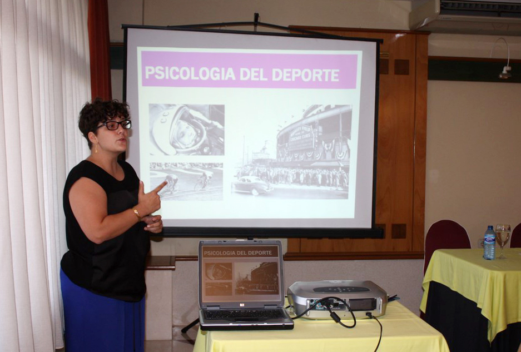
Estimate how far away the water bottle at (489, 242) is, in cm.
287.9
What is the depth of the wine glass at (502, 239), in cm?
277.7
